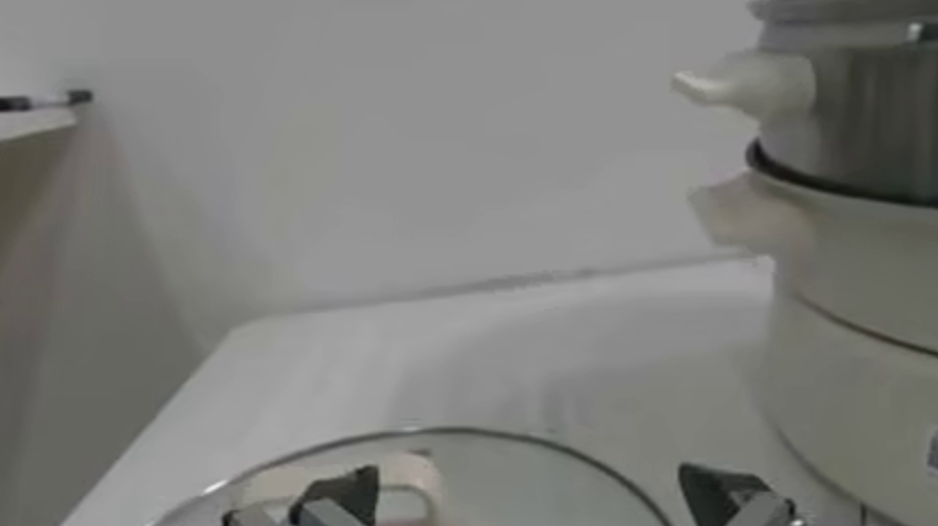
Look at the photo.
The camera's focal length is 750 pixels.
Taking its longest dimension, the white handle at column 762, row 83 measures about 0.060 m.
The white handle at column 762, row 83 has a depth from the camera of 0.298 m.
